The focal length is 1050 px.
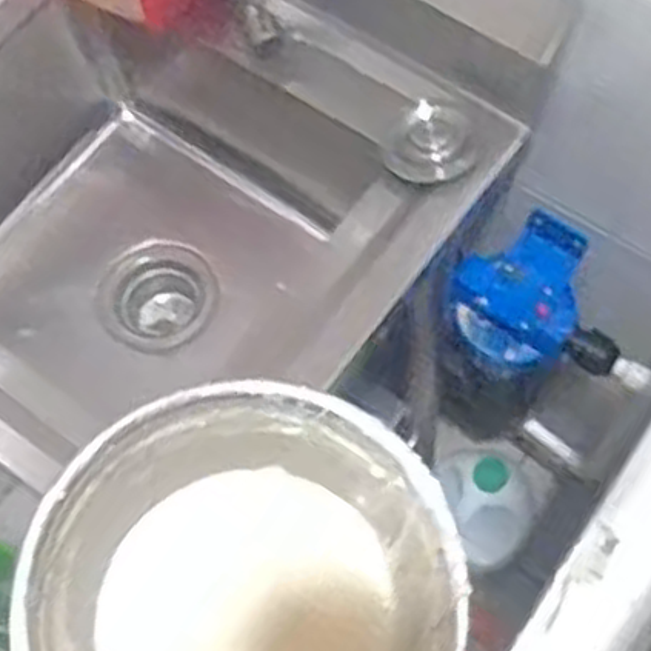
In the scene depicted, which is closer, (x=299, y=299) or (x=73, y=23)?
(x=299, y=299)

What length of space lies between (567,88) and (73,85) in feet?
1.581

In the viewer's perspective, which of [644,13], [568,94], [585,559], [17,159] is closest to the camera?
[585,559]

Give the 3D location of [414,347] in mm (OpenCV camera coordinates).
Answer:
(93, 22, 1087)

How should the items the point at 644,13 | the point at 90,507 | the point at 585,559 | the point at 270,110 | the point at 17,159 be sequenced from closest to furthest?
the point at 90,507, the point at 585,559, the point at 644,13, the point at 17,159, the point at 270,110

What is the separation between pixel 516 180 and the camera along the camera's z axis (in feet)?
3.495

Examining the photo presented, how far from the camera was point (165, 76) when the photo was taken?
114.0cm

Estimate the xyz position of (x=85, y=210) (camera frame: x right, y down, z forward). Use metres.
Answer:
(-0.254, -0.122, 1.129)

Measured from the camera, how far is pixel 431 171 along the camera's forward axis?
853 millimetres

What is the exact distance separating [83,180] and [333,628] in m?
0.706

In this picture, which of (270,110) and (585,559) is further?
(270,110)

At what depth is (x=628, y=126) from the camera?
2.946ft

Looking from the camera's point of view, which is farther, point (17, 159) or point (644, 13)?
point (17, 159)

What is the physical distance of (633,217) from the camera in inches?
38.86

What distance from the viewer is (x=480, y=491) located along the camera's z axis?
1.260 meters

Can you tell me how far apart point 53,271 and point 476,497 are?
55.5 cm

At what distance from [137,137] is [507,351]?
0.459m

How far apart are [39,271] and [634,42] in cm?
64.0

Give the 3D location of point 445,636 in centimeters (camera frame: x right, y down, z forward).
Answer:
(5.5, 14.2, 48.0)

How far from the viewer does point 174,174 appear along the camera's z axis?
1158 millimetres

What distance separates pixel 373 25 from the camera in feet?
3.088

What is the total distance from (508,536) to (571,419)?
0.260 metres

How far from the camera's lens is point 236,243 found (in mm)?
1209
